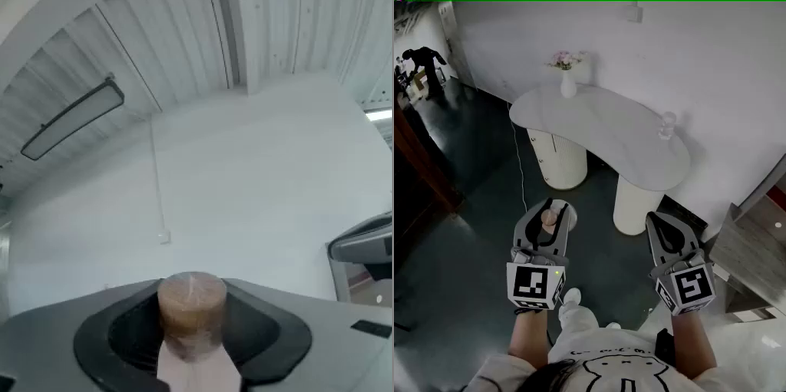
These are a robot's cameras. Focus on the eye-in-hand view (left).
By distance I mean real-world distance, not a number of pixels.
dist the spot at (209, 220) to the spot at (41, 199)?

about 235.6 centimetres

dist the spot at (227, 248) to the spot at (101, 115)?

about 133.7 centimetres

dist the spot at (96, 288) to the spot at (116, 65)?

about 188.2 centimetres

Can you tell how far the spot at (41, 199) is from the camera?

about 176.9 centimetres

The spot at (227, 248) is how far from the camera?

about 101.1 centimetres

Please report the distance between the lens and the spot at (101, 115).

about 107.1 centimetres

